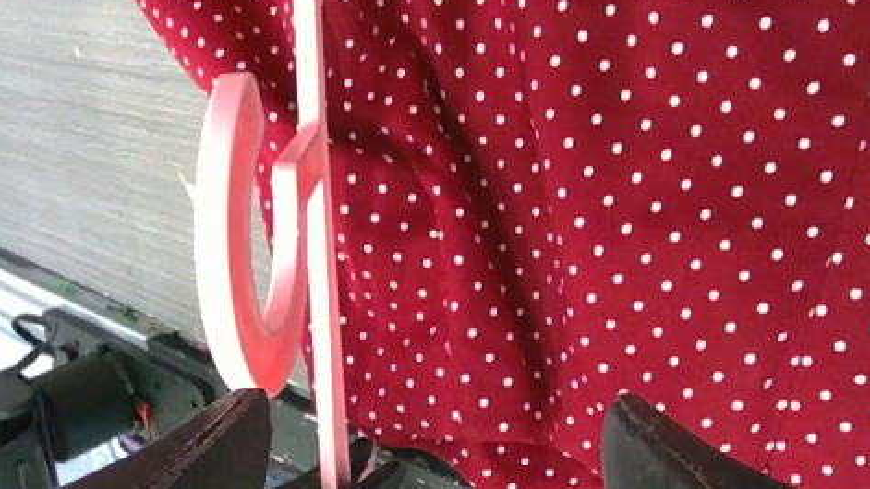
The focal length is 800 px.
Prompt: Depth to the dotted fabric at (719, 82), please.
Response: 25.0 cm

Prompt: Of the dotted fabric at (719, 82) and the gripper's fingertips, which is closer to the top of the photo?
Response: the dotted fabric at (719, 82)

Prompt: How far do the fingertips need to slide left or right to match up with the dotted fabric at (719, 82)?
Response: 8.9 cm to the right

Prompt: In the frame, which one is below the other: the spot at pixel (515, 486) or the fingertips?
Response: the spot at pixel (515, 486)

